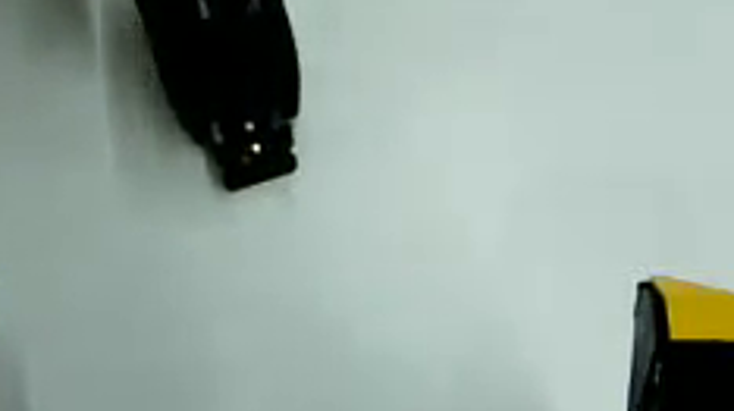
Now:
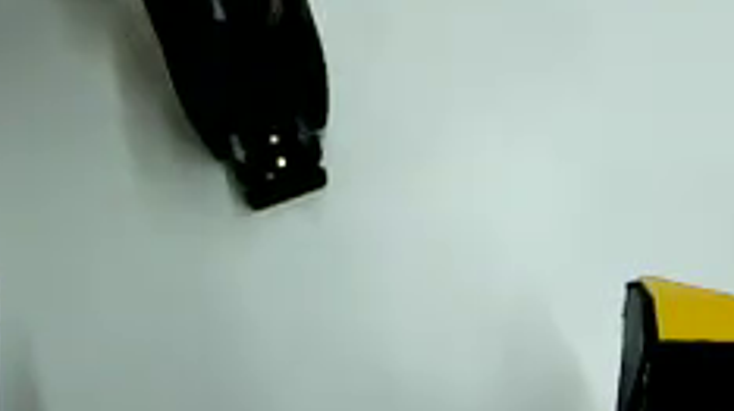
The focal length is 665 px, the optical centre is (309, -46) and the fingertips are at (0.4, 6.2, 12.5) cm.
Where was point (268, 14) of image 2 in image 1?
[246, 10]
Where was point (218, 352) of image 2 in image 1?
[194, 329]
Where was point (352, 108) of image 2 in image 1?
[324, 99]
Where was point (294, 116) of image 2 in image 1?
[269, 105]
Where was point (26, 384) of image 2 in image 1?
[14, 373]
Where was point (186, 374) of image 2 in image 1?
[165, 350]
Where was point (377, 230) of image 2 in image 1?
[345, 216]
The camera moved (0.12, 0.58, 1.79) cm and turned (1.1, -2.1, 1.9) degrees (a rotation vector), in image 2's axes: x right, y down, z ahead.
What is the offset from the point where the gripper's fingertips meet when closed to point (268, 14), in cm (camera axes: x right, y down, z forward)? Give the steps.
In image 1: (246, 10)
Lens distortion: too large to triangulate
Estimated depth ≈ 17.7 cm
Right of the camera = (x - centre x) * depth / focal length = (268 - 309) * 17.7 / 665 = -1.1 cm
Down from the camera = (y - centre y) * depth / focal length = (14 - (-46)) * 17.7 / 665 = 1.6 cm
Offset = (right, down, depth) - fingertips = (-1.1, 1.6, 17.7) - (0.4, 6.2, 12.5) = (-1.5, -4.6, 5.2) cm
Would the fingertips close on that exact spot? no
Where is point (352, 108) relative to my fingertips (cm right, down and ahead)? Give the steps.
In image 1: (324, 99)
Lens distortion: small
Without the rotation = (324, 99) rotated by (-1.1, 2.1, -1.9) degrees = (354, 112)
Disparity in y = 112 - 108 = 4 px, too small to triangulate
Estimated depth ≈ 20.5 cm
Right of the camera = (x - centre x) * depth / focal length = (352 - 309) * 20.5 / 665 = 1.3 cm
Down from the camera = (y - centre y) * depth / focal length = (108 - (-46)) * 20.5 / 665 = 4.7 cm
Offset = (right, down, depth) - fingertips = (1.3, 4.7, 20.5) - (0.4, 6.2, 12.5) = (0.9, -1.5, 8.0) cm
Would the fingertips close on that exact spot? no
